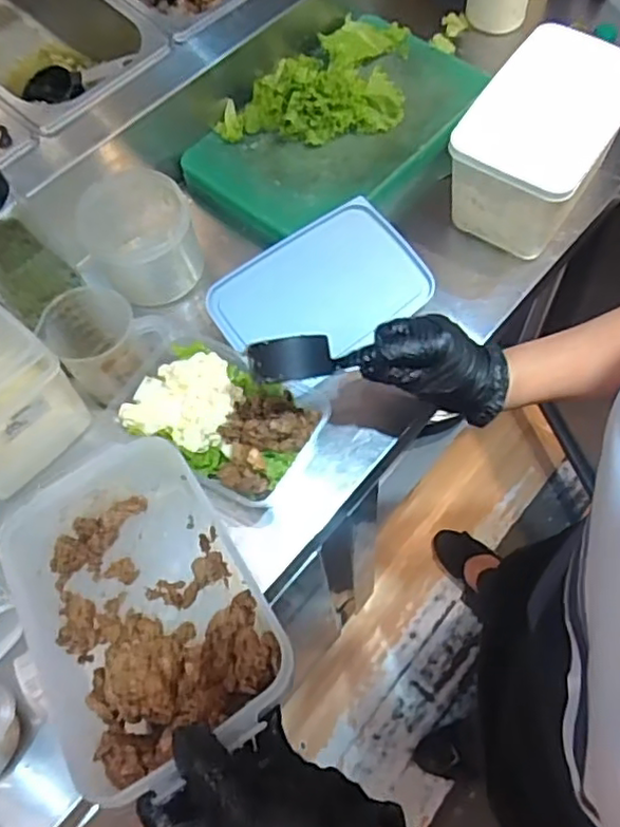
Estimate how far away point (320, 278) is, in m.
0.652
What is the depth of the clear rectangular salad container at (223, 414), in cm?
58.3
